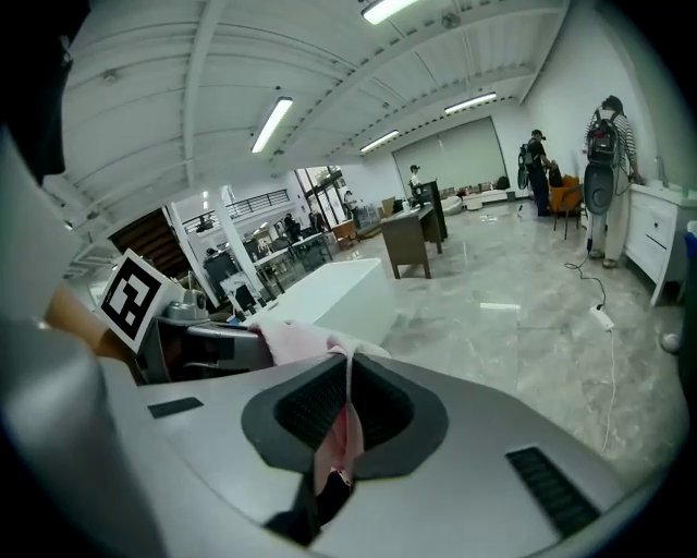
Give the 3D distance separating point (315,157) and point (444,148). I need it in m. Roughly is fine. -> Just about 3.90m.
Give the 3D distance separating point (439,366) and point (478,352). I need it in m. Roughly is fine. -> Just about 0.27m.
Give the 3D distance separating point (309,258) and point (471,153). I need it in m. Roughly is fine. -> Just about 5.63m.
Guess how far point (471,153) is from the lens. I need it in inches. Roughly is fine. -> 140in.
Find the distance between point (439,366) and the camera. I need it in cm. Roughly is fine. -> Approximately 86cm.
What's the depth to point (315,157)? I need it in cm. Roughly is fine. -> Its depth is about 419cm.
